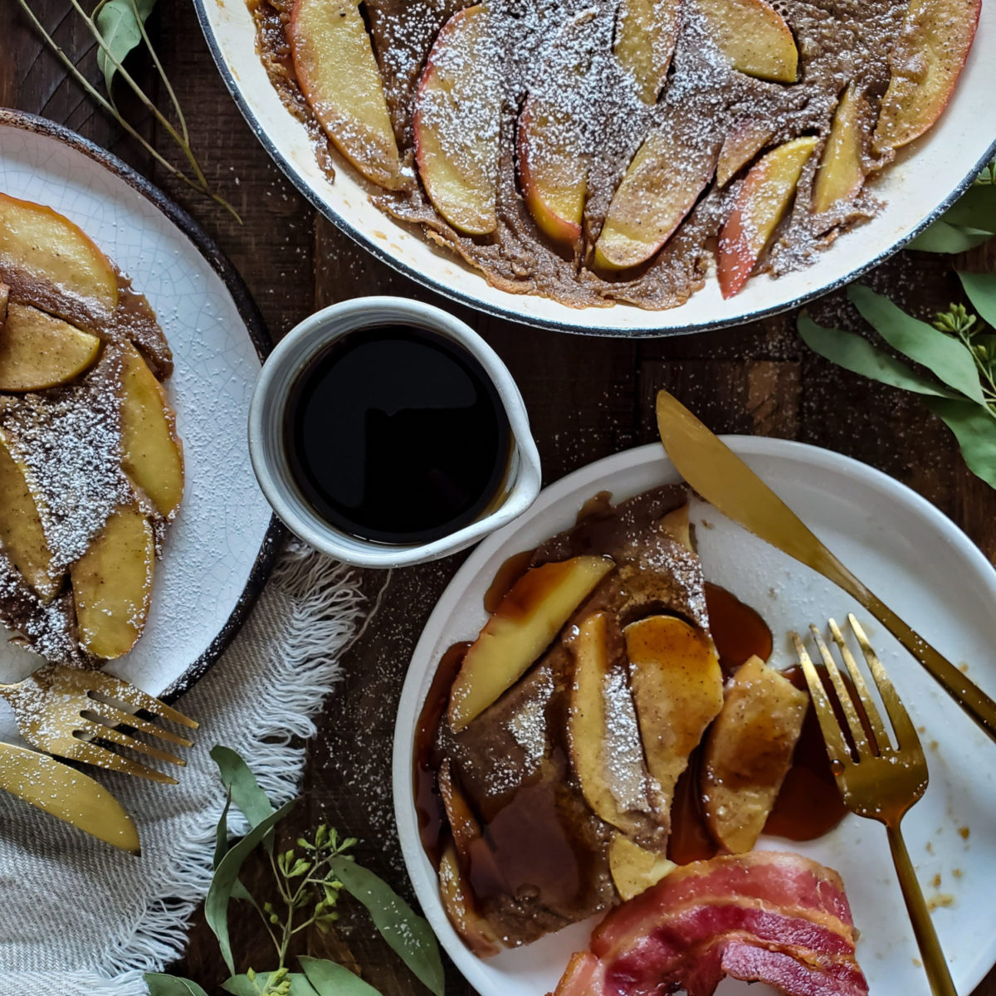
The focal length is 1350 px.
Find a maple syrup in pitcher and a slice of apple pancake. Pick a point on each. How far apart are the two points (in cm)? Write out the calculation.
Maple syrup in pitcher: at (397, 434), depth ≈ 39.9 cm
Slice of apple pancake: at (563, 742), depth ≈ 42.0 cm
Offset across the image ≈ 10.7 cm
Depth offset = 42.0 - 39.9 = 2.1 cm
Distance = √(offset across the image² + depth offset²) = √(10.7² + 2.1²) = 10.9 cm
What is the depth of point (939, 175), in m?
0.407
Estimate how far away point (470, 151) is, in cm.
40.8
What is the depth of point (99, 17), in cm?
42.2
